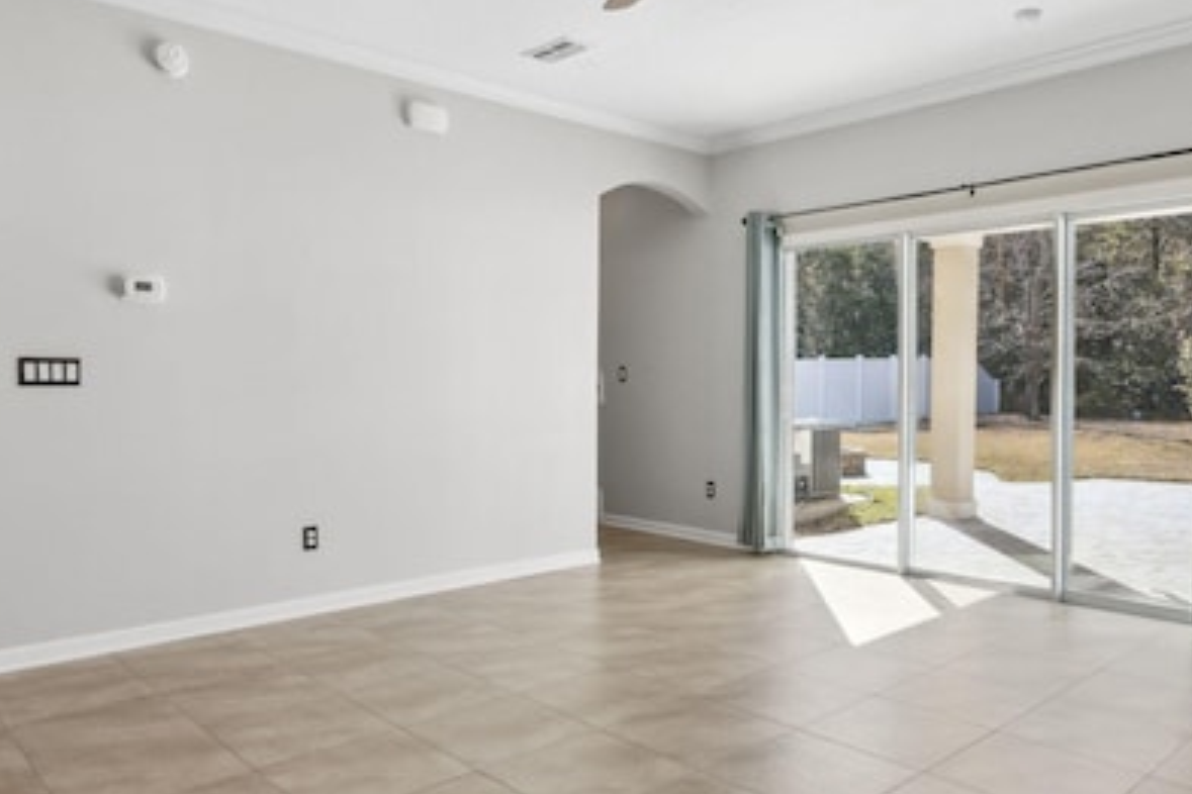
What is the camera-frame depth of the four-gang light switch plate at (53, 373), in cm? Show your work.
Opposite edges: (16, 371), (83, 372)
Physical span across the line of sight ≈ 28.1 cm
Span in the image = √((83 - 16)² + (372 - 371)²) = 67 px
Focal length ≈ 940 px
Distance = focal length × physical span / span in the image = 940 × 28.1 / 67 = 394.2 cm
